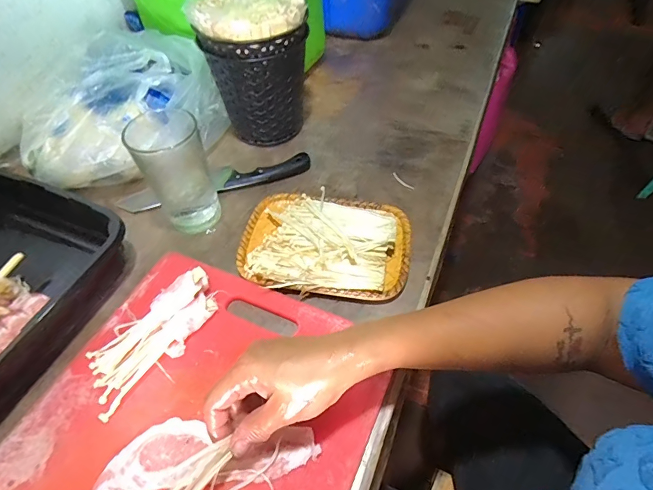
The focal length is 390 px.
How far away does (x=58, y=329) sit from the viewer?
384mm

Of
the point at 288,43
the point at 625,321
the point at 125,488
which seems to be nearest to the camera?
the point at 625,321

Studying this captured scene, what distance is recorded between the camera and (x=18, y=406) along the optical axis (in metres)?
0.355

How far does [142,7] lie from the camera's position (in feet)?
1.997

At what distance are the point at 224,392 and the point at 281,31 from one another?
372 millimetres

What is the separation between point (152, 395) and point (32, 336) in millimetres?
134

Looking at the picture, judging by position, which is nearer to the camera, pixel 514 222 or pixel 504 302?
pixel 504 302

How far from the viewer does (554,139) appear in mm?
1407

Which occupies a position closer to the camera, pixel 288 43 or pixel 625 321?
pixel 625 321

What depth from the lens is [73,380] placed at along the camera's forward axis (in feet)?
1.163

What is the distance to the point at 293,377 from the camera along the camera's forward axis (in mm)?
269

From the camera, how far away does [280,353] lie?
279 millimetres

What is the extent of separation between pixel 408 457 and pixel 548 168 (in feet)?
3.717

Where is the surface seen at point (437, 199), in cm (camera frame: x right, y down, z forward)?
(13.8, -5.6, 48.9)

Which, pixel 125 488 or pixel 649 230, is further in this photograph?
pixel 649 230

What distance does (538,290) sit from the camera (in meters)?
0.307

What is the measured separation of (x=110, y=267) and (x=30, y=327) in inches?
3.41

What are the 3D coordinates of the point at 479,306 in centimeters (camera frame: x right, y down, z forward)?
(11.7, 4.7, 30.0)

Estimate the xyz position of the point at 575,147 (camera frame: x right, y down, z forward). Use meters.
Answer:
(0.905, -0.356, 1.430)

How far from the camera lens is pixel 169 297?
0.364 metres

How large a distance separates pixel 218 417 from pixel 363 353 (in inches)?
4.53

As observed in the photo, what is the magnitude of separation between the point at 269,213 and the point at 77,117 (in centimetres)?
26.3

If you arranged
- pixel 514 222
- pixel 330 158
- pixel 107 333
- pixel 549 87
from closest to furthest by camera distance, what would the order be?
pixel 107 333
pixel 330 158
pixel 549 87
pixel 514 222
